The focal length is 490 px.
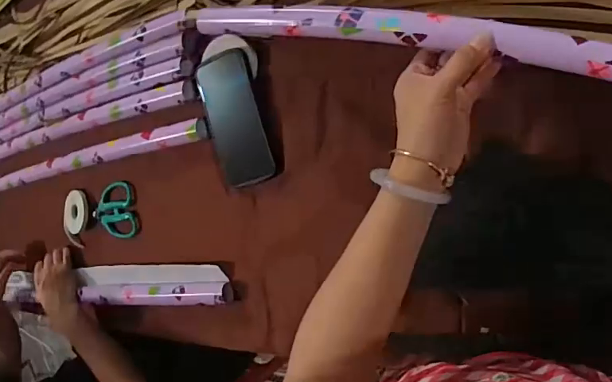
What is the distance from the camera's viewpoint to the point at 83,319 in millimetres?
805

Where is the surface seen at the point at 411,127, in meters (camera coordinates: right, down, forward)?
(0.078, -0.049, 0.362)

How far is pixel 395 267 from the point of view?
0.37 m

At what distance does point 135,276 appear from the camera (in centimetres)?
74.7

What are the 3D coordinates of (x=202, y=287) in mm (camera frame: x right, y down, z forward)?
(-149, 128, 666)

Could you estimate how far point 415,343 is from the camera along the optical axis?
1.843 ft

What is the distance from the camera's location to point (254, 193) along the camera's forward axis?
2.068 feet

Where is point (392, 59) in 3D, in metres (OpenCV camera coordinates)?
(0.090, -0.147, 0.526)

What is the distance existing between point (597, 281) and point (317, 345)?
35.2cm

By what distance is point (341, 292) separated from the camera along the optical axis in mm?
365

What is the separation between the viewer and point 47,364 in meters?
2.33

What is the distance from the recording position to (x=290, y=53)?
22.92 inches

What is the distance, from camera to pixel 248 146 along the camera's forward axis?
2.001 feet

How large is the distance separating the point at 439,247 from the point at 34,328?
2863 mm

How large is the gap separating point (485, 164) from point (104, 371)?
0.72m
